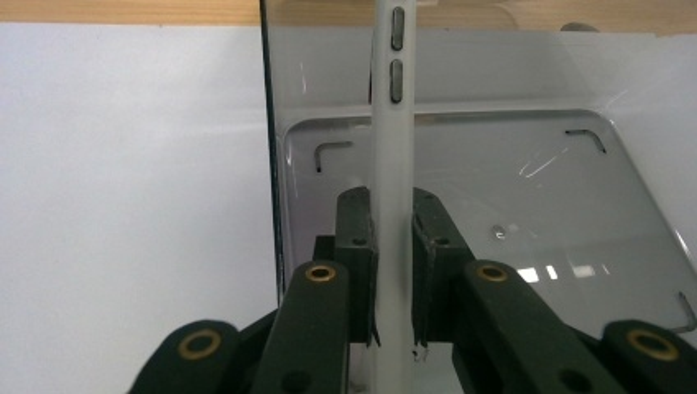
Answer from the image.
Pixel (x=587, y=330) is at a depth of 0.177 metres.
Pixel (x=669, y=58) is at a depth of 0.285 metres.
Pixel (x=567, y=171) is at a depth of 0.221 metres.
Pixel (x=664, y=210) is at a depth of 0.217 metres.
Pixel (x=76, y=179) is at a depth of 0.180 metres.
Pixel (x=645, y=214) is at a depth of 0.214 metres.
